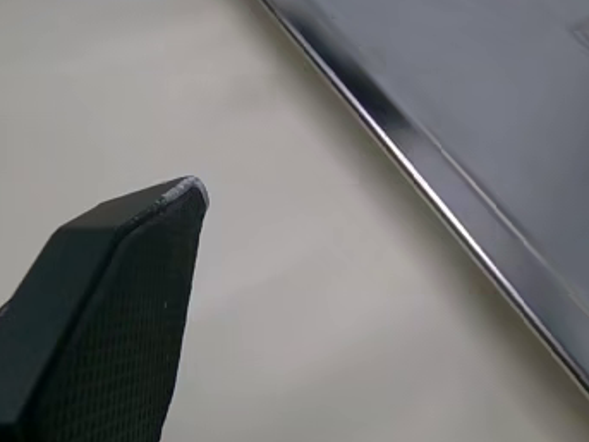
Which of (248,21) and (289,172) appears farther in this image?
(248,21)

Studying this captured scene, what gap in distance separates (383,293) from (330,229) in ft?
0.078

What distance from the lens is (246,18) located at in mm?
235

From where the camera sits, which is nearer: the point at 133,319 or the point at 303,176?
the point at 133,319

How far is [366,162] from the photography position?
0.196 meters

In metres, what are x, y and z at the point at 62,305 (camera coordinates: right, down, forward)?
(-0.021, 0.008, 0.067)

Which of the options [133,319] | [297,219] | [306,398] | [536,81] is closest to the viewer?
[133,319]

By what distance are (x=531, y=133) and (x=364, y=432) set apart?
10.4 cm

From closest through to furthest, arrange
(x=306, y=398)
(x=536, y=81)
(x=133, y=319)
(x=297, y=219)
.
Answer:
(x=133, y=319) → (x=306, y=398) → (x=297, y=219) → (x=536, y=81)

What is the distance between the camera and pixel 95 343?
68 millimetres

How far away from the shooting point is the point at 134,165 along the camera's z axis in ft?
0.653

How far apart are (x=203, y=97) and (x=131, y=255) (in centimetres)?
14.3

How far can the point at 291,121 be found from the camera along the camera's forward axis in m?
0.206

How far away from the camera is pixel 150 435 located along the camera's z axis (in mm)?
82

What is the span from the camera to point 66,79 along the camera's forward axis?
0.220 meters

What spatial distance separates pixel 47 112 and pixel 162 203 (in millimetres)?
139

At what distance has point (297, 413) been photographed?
0.155 metres

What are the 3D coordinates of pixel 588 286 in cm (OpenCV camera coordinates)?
(7.6, 1.7, 16.7)

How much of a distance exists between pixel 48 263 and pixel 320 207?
0.119 meters

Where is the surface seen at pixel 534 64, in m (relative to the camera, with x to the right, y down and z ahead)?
(0.082, -0.053, 0.217)

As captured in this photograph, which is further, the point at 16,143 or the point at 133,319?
the point at 16,143

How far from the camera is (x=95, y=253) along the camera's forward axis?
0.243 feet

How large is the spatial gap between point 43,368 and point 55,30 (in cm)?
19.8
